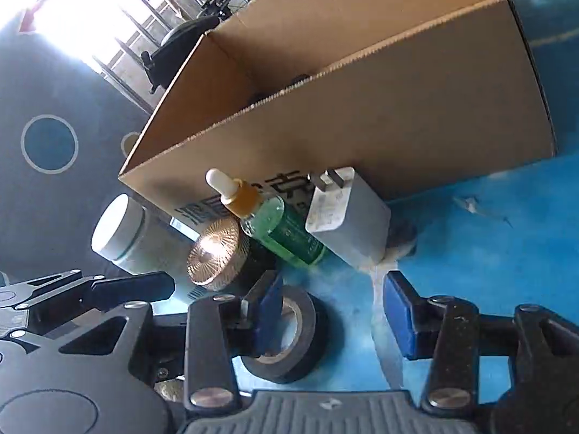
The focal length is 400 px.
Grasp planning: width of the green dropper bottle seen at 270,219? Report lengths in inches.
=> roughly 1.3 inches
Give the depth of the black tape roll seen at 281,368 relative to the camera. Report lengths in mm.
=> About 234 millimetres.
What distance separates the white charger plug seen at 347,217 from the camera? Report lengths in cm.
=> About 23.0 centimetres from the camera.
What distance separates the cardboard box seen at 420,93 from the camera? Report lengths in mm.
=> About 197 millimetres from the camera.
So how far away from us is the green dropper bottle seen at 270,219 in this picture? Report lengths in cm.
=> I'd say 25.7 centimetres.
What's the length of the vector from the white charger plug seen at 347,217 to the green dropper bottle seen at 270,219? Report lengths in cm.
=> Looks like 5.6 centimetres.
